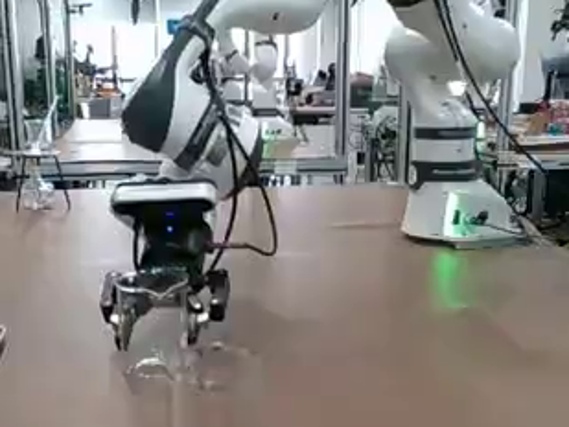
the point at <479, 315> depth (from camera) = 36.0 inches
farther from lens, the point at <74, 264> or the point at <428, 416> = the point at <74, 264>
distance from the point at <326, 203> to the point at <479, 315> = 31.5 inches
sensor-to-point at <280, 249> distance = 49.3 inches
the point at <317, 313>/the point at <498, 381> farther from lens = the point at <317, 313>
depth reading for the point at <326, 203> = 66.4 inches
